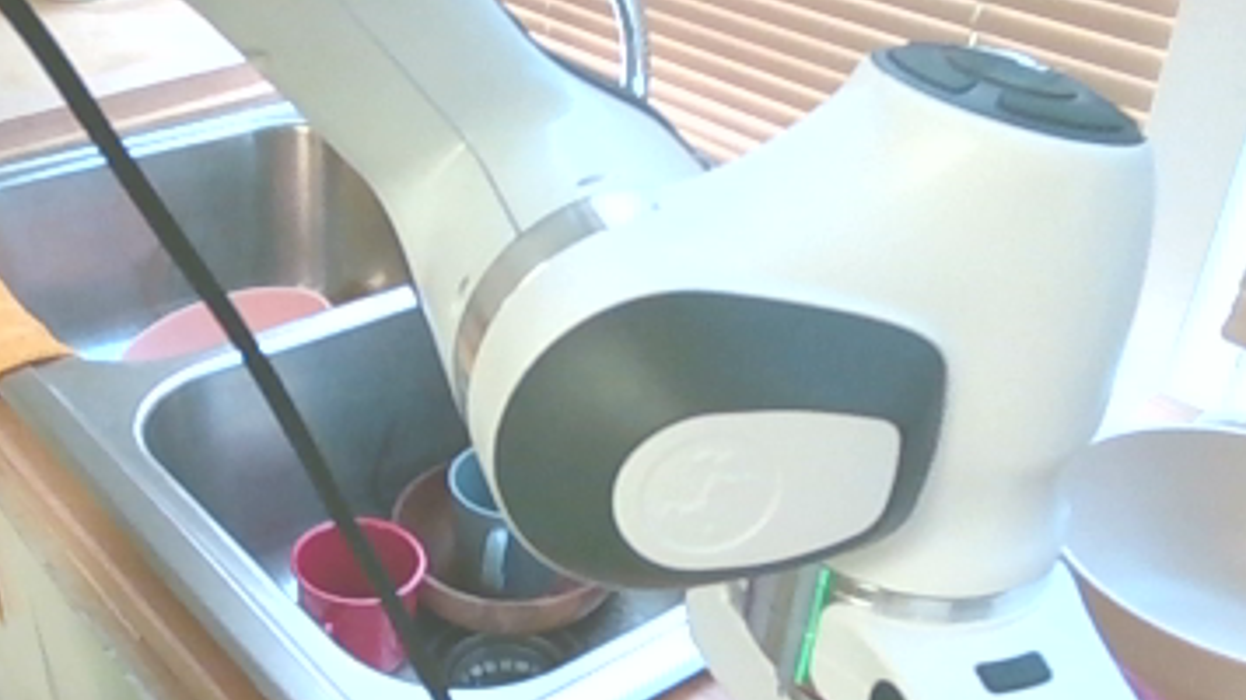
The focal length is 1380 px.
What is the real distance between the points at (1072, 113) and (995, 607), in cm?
13.3
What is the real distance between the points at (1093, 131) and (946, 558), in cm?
11.4
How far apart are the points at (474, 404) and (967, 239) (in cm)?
12.2
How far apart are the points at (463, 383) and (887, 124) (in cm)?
11.8
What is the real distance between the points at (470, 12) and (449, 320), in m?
0.085
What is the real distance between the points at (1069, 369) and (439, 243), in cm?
16.9
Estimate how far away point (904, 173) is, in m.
0.313
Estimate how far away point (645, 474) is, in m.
0.316
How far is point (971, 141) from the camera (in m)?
0.309
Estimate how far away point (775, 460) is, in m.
0.317
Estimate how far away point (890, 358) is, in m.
0.314
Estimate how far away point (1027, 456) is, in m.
0.346
